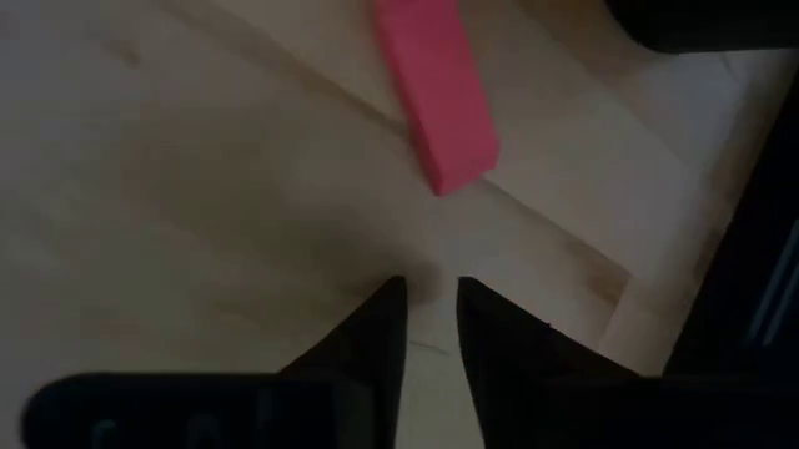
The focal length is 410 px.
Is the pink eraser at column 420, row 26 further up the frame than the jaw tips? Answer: yes
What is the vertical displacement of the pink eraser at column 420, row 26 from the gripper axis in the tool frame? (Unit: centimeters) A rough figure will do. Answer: up: 7
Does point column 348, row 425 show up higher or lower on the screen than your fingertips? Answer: lower
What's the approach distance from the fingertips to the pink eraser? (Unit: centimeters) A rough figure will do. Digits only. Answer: 1
